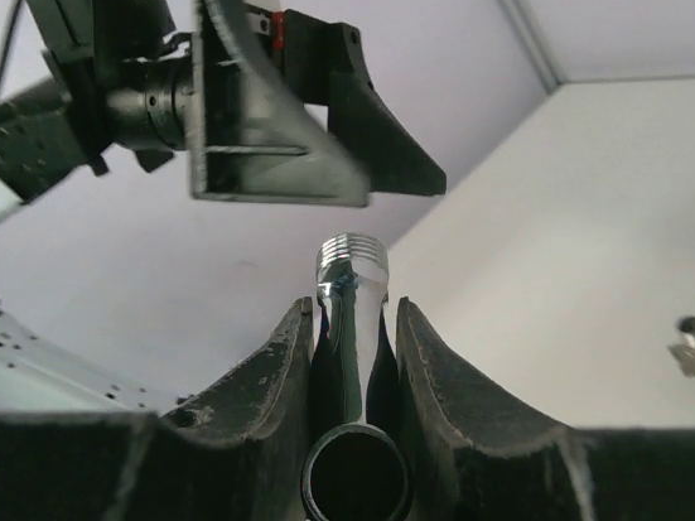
Input: Estimate depth: point <635, 326>.
Output: The depth is 47.1 centimetres.
Input: Which is nearest the camera out of point <348, 81> and point <459, 284>?
Output: Looks like point <348, 81>.
Input: Please report the distance between the lens and point <670, 93>.
Output: Point <670, 93> sits about 69.1 centimetres away.
Input: Length of the straight line joining point <536, 271> and point <305, 478>?
Output: Close to 55.6 centimetres.
